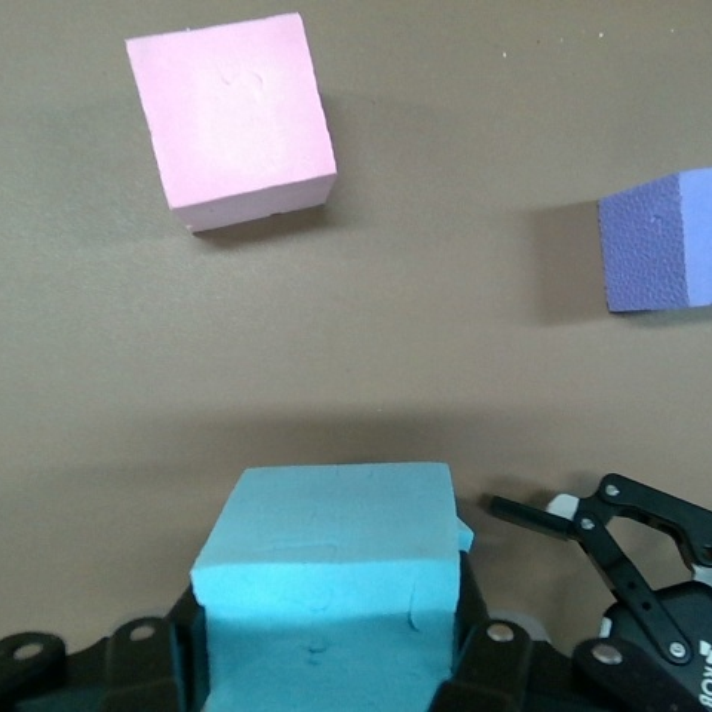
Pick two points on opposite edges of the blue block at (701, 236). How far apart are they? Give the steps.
Actual span ≈ 5.6 cm
Endpoints: (695, 170), (708, 305)
Span in the image = √((708 - 695)² + (305 - 170)²) = 136 px
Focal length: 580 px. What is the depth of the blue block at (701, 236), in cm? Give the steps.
Distance = focal length × actual span / span in the image = 580 × 5.6 / 136 = 23.9 cm
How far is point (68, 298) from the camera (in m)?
0.25
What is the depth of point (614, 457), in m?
0.30
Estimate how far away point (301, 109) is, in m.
0.21
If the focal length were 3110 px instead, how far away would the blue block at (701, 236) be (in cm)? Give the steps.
Distance = focal length × actual span / span in the image = 3110 × 5.6 / 136 = 128.1 cm
